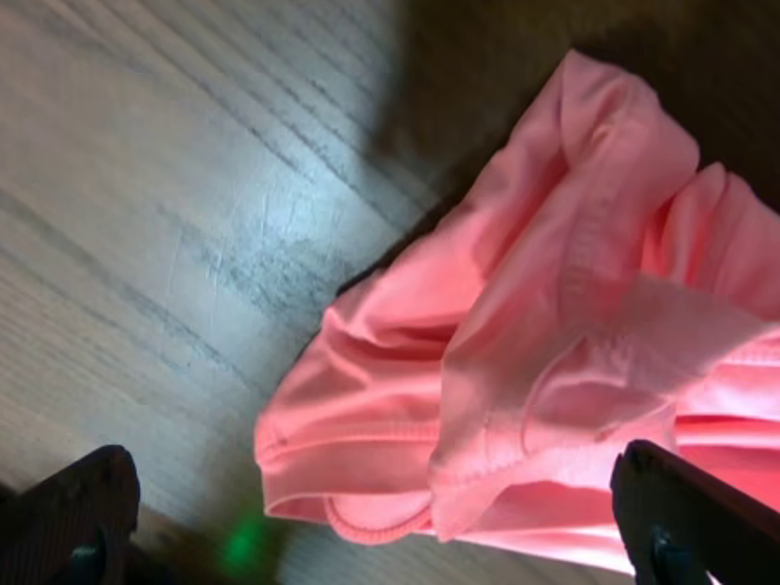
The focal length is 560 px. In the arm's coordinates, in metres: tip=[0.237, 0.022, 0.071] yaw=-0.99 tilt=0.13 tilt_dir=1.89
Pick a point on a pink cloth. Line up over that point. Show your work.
Pink cloth: pixel (611, 308)
Going straight down, the gripper lands at: (403, 297)
Offset right in the image ≈ 0.048 m
Offset up in the image ≈ 0.011 m
Image right, in the arm's axes = (cos(yaw), sin(yaw)) = (cos(-0.99), sin(-0.99)) = (0.549, -0.836)
Image up, in the arm's axes = (-sin(yaw), cos(yaw)) = (0.836, 0.549)
Move = offset right · image right + offset up · image up = 0.048 · (0.549, -0.836) + 0.011 · (0.836, 0.549) = (0.036, -0.034) m
Target = tip + move = (0.237, 0.022) + (0.036, -0.034) = (0.273, -0.012) m
Length of the move = √(0.036² + (-0.034)²) = 0.050 m
Lined up before the move (within 0.02 m)? 0.050 ≥ 0.02, so no
